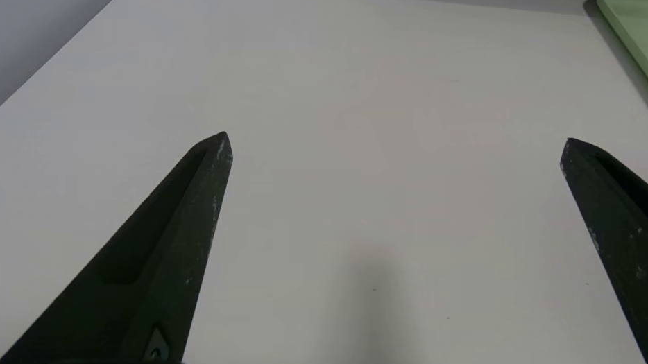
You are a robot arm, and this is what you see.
the point at (x=329, y=96) depth value: 29.0 cm.
depth of the point at (x=445, y=193): 23.3 cm.
larger camera distance the point at (x=506, y=356) or the point at (x=507, y=148): The point at (x=507, y=148).
